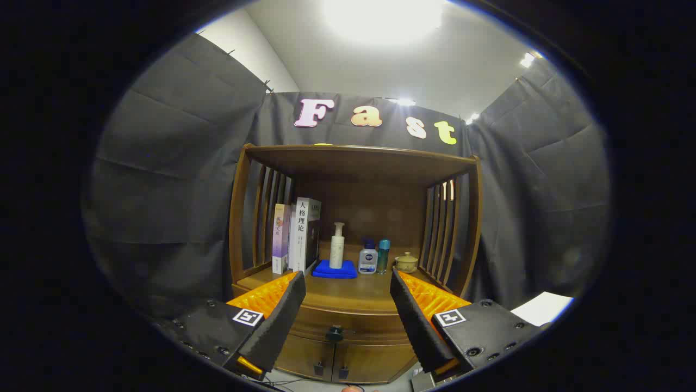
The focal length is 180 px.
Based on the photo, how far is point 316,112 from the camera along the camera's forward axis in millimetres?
1225

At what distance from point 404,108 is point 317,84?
1820 millimetres

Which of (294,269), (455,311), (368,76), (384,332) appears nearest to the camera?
(455,311)

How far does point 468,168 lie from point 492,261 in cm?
78.5

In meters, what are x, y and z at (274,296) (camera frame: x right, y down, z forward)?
(-0.052, 0.071, 0.094)

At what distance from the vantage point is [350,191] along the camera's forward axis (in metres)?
0.684

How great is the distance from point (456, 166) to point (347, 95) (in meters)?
1.404

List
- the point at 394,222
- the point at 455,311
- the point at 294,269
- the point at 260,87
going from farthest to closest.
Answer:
the point at 260,87 > the point at 394,222 > the point at 294,269 > the point at 455,311

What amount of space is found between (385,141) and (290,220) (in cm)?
104.0

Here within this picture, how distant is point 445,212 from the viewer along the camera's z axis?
467 millimetres

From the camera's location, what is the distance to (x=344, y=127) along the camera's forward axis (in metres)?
1.244

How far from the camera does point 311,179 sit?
0.679 meters

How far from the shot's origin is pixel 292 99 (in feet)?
3.959

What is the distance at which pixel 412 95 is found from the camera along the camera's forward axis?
85.02 inches

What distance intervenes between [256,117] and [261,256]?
1.190m

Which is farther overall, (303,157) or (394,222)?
(394,222)

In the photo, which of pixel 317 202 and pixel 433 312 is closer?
pixel 433 312

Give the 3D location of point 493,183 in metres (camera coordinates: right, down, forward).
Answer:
(0.925, -0.152, 0.886)

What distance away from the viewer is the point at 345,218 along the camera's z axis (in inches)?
26.52

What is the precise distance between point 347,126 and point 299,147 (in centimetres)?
104.9

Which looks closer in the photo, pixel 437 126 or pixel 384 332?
pixel 384 332

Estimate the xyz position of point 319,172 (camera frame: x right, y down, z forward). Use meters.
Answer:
(-0.103, -0.113, 0.552)

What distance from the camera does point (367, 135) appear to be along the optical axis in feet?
4.078
